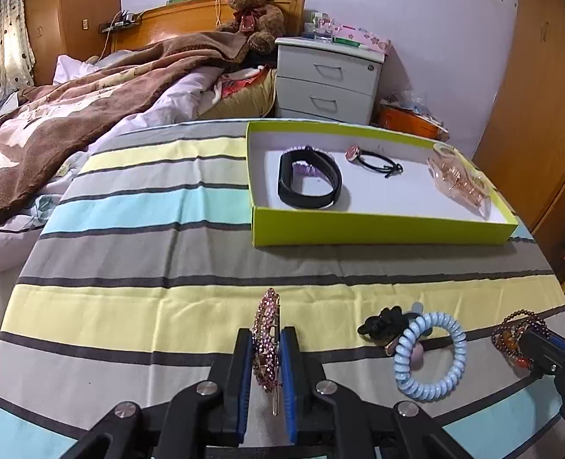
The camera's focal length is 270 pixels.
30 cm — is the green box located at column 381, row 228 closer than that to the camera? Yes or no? yes
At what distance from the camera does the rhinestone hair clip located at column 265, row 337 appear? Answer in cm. It's 11.1 cm away.
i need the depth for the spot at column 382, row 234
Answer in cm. 19.2 cm.
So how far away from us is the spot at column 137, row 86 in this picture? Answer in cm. It's 70.8 cm away.
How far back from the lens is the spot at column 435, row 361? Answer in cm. 13.7 cm.
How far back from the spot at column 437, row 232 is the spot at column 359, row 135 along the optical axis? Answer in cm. Depth difference is 10.0 cm.
